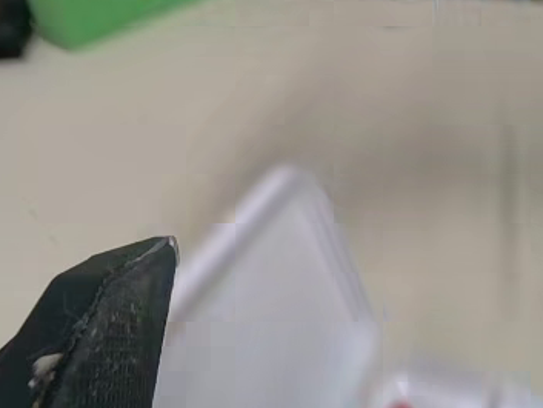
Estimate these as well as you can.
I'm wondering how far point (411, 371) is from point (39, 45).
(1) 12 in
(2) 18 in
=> 2
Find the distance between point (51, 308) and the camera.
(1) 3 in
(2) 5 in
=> 1
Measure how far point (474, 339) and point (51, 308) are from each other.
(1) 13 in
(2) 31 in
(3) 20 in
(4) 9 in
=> 4
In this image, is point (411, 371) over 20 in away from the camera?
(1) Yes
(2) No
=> 2
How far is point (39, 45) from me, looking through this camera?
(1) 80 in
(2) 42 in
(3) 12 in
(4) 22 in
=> 4
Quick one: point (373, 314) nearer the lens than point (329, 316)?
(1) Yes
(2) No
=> 2
